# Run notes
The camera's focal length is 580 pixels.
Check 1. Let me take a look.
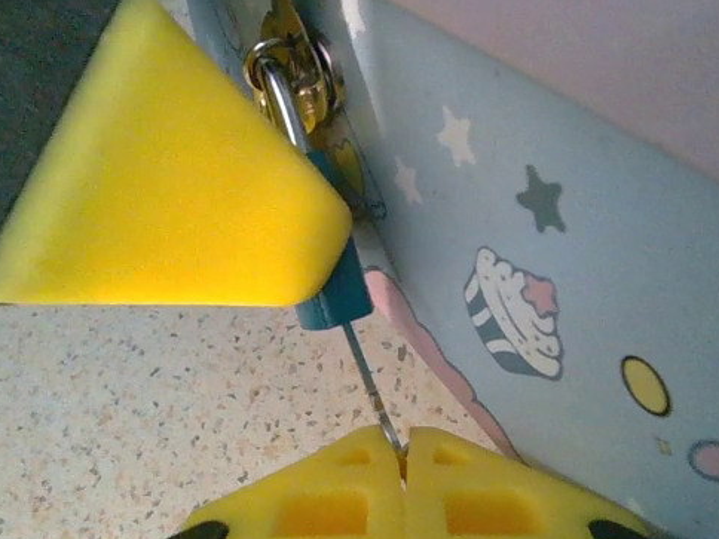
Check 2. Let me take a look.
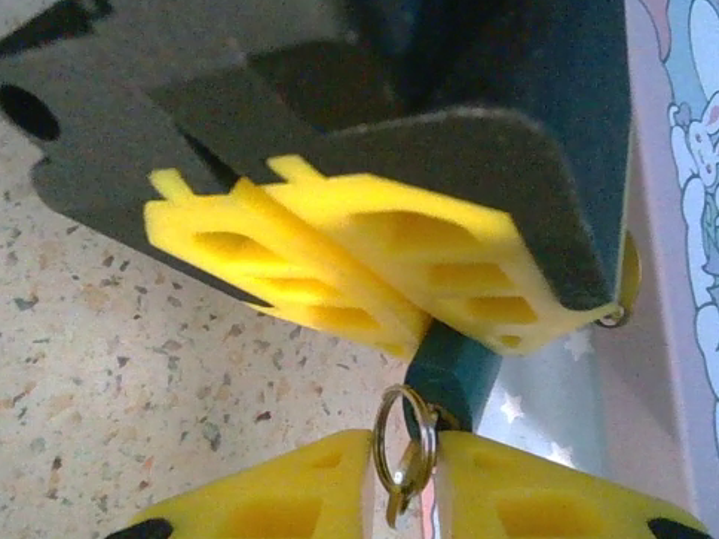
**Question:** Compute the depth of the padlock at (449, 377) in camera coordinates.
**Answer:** The camera is 8.4 centimetres from the padlock at (449, 377).

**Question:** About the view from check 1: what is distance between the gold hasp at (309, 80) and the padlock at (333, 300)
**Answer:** I get 3.3 centimetres.

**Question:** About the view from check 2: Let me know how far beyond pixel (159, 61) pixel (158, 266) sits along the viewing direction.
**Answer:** I'd say 8.8 centimetres.

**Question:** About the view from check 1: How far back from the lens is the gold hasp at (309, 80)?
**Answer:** Looks like 8.7 centimetres.

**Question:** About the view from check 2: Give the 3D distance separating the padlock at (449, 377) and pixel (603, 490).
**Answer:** Around 2.5 centimetres, point to point.

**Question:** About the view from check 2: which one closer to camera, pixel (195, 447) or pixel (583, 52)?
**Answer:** Pixel (583, 52), by the look of it.

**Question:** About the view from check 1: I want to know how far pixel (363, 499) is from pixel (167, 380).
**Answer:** Best guess: 15.6 centimetres.

